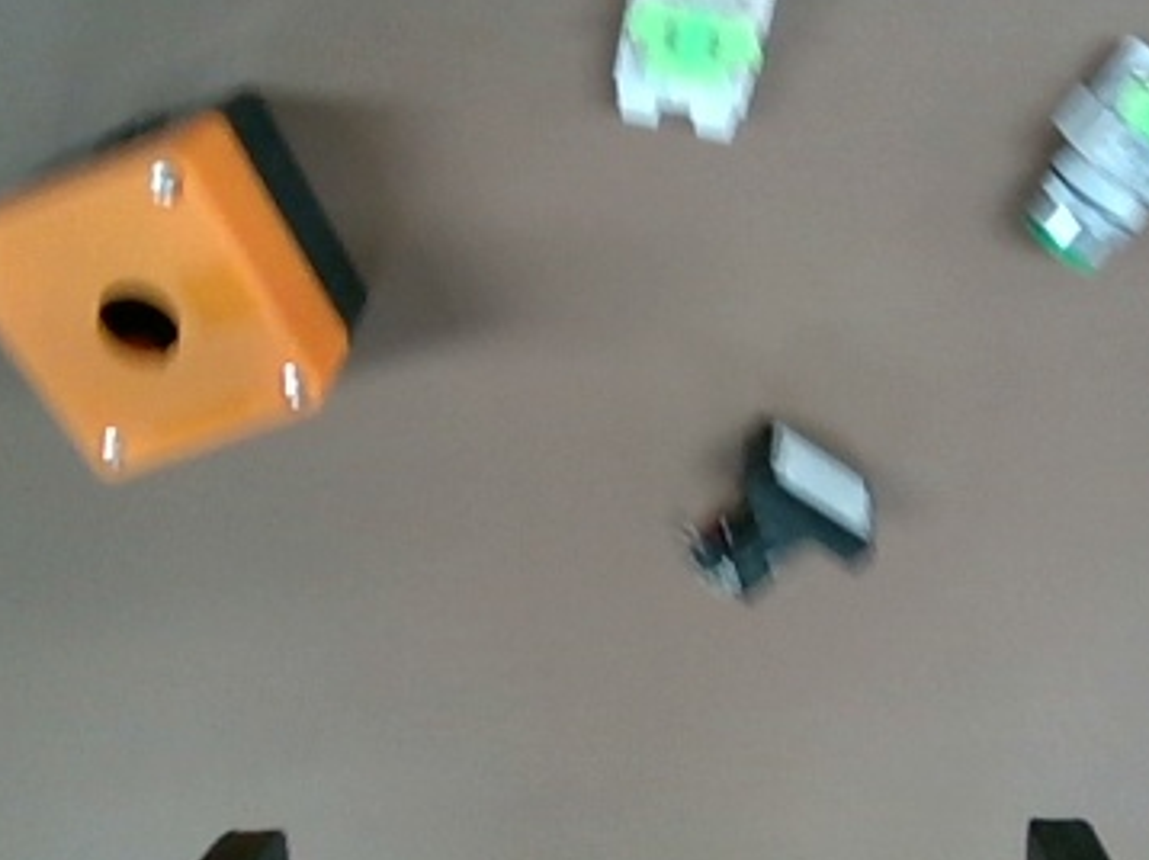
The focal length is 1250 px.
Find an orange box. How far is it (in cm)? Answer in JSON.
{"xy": [168, 287], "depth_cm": 32.6}
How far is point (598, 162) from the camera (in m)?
0.381
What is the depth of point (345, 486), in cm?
43.4
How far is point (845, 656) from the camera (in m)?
0.485
